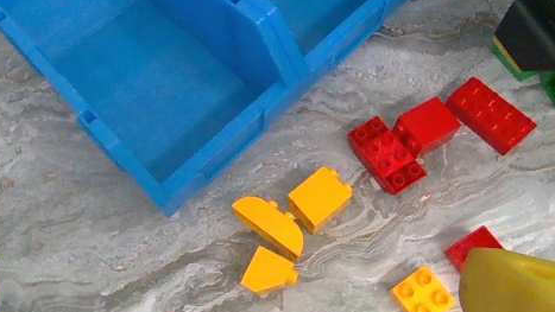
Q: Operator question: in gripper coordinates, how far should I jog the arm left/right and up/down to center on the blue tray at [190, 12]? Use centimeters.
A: 3.2 centimetres left / 4.2 centimetres down.
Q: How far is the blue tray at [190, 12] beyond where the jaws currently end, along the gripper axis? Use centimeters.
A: 36.7 centimetres.
